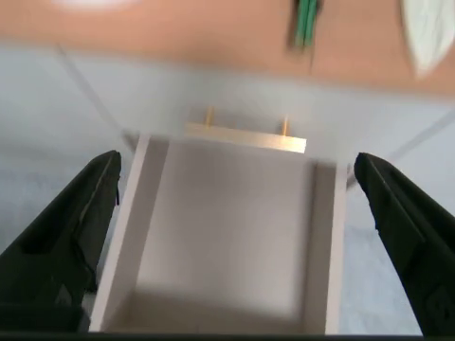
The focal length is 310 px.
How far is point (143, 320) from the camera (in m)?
0.604
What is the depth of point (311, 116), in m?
0.372
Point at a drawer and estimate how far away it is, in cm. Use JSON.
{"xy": [223, 265], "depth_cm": 62.2}
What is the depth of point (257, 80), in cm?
31.9
